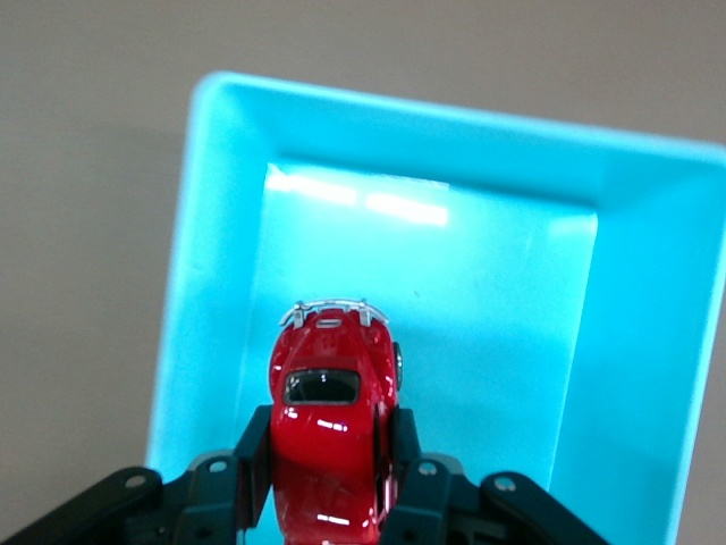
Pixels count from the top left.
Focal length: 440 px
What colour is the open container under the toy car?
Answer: The container is bright light blue.
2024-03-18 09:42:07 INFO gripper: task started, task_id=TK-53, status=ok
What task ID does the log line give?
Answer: TK-53
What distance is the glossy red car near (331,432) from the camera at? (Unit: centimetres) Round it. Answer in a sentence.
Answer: I'd say 13 cm.
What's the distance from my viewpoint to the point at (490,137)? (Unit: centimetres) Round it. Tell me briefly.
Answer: About 22 cm.
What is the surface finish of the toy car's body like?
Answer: Smooth and glossy
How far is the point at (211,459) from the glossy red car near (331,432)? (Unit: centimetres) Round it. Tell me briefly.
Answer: Around 3 cm, point to point.
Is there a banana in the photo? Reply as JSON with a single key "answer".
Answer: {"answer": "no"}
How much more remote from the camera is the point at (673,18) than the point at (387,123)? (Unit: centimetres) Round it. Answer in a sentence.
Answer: It's 7 cm farther away.
